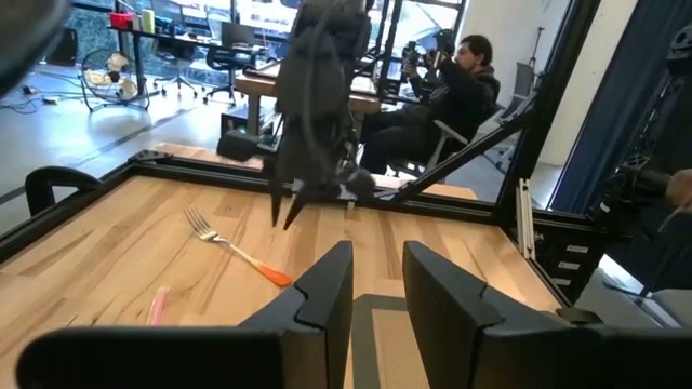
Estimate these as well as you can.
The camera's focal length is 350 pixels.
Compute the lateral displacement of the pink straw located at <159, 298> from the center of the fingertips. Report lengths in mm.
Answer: 230 left
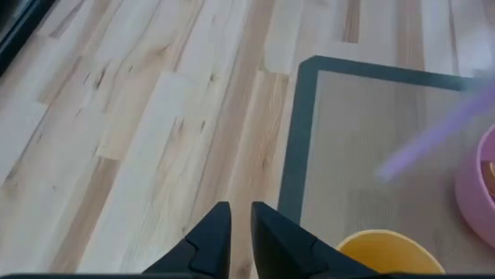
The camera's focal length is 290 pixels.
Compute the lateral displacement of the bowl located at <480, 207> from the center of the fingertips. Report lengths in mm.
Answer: 226 right
